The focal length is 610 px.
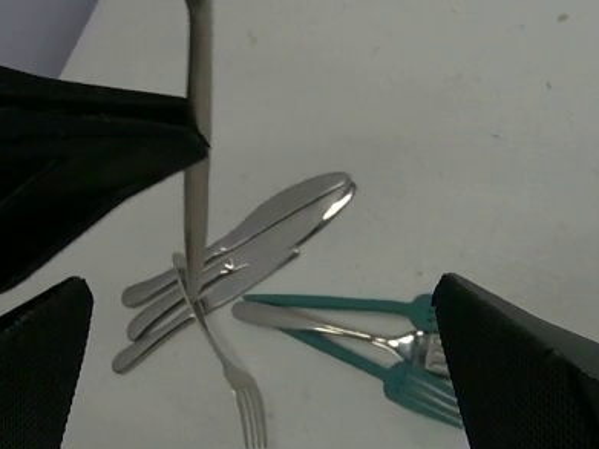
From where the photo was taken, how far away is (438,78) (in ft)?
1.35

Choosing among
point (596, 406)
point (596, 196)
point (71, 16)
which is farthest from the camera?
point (71, 16)

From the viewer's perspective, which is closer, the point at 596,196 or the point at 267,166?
the point at 596,196

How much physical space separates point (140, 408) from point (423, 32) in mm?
350

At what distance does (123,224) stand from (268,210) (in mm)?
168

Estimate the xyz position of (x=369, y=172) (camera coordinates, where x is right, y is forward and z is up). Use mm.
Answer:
(48, 417, 36)

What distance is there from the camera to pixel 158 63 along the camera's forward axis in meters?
0.61

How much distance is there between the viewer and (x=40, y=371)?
4.47 inches

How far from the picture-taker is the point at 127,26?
66.9 centimetres

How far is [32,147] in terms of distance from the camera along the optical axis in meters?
0.14

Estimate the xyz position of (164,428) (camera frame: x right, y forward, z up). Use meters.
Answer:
(-0.099, 0.439, -0.149)

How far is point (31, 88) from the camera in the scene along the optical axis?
0.14 m

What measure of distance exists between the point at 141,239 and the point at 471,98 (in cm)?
29.9

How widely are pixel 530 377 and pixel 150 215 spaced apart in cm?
46.4

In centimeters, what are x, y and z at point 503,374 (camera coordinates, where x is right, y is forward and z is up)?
(3.6, 11.1, -2.7)

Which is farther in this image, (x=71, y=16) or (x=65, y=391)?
(x=71, y=16)

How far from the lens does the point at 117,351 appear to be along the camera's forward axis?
0.49 meters

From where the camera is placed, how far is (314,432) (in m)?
0.37

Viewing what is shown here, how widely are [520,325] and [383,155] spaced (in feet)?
1.03

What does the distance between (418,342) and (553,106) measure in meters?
0.16

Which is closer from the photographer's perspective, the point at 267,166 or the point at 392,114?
the point at 392,114

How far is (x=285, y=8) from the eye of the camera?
52.7 cm

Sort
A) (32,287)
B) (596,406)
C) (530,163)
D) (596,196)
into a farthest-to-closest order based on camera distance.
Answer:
(32,287)
(530,163)
(596,196)
(596,406)
